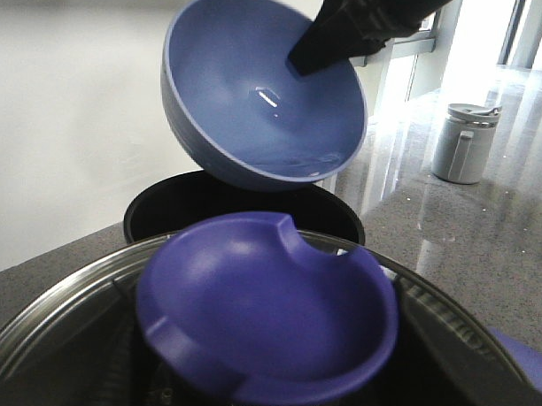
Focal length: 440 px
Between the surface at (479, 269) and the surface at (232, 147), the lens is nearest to the surface at (232, 147).
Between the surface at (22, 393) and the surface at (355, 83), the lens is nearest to the surface at (22, 393).
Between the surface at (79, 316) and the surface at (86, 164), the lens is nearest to the surface at (79, 316).
